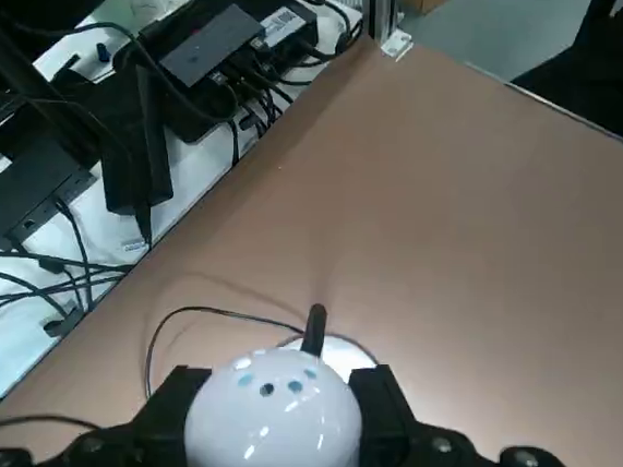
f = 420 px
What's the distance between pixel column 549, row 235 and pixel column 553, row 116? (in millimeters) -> roughly 175 millimeters
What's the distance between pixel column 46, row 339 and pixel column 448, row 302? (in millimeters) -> roughly 474 millimeters
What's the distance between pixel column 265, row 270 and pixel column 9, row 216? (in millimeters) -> roughly 350 millimeters
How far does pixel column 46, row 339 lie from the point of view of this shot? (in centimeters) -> roughly 49.7 centimeters
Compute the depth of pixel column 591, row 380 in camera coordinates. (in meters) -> roughly 0.419 meters
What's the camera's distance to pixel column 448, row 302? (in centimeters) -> roughly 46.6 centimeters
